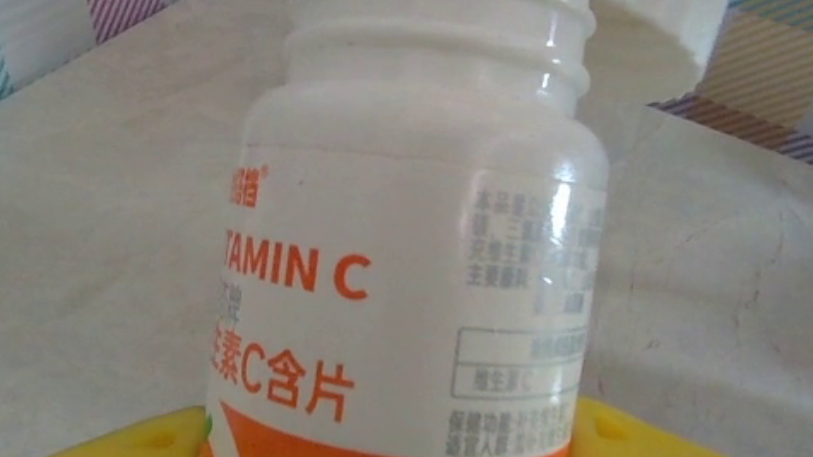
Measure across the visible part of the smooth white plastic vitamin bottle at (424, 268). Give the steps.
Physical size ≈ 4.0 cm
Edge pixels: (225, 247), (591, 287)
Size in pixels = sqrt((591 - 225)^2 + (287 - 247)^2) = 368 px
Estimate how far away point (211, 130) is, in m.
0.497
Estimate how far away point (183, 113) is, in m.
0.509
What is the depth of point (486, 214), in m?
0.064
